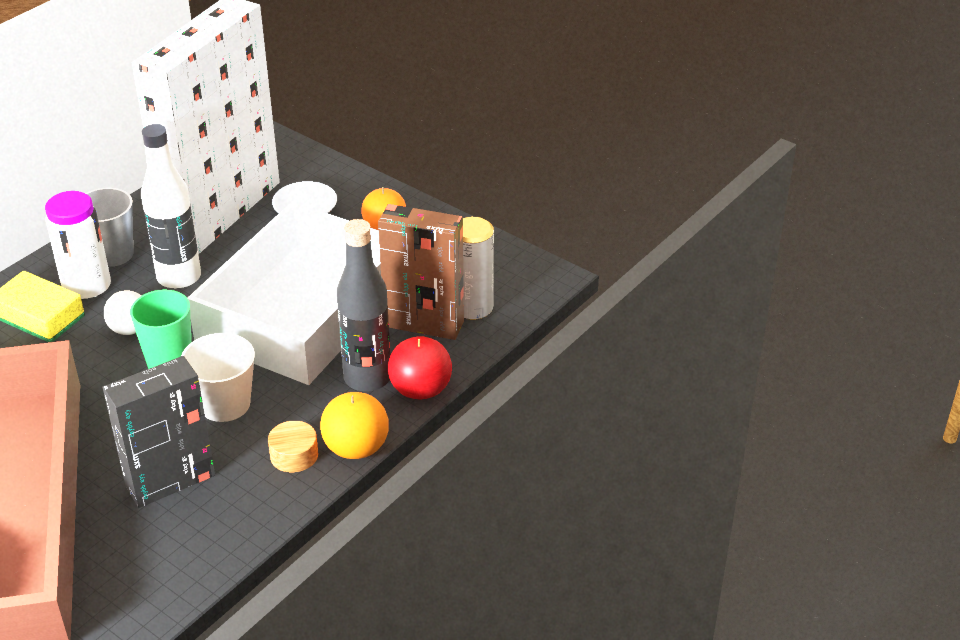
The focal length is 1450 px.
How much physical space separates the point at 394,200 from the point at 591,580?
2.003 ft

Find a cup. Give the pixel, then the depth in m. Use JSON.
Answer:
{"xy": [162, 325], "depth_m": 1.794}

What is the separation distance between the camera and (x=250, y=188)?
2065 millimetres

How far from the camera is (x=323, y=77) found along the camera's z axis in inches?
163.95

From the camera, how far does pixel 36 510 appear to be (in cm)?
164.1

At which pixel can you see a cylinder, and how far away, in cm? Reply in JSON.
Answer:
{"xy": [293, 446], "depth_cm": 167.9}

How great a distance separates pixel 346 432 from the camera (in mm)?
1658

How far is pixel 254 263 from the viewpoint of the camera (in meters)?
1.925

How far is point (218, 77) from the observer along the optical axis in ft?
6.266

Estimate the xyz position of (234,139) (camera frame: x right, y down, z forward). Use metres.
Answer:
(-0.336, -0.247, 1.989)

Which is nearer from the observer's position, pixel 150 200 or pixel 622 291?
pixel 622 291

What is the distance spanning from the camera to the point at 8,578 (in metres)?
1.567

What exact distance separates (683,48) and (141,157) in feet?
7.682

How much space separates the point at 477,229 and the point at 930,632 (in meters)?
1.382

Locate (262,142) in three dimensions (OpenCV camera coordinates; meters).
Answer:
(-0.308, -0.251, 2.054)

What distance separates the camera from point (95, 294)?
1.922m

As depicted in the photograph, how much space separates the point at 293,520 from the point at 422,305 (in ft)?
1.145

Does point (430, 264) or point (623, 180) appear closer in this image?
point (430, 264)

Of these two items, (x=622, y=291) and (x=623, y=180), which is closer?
(x=622, y=291)
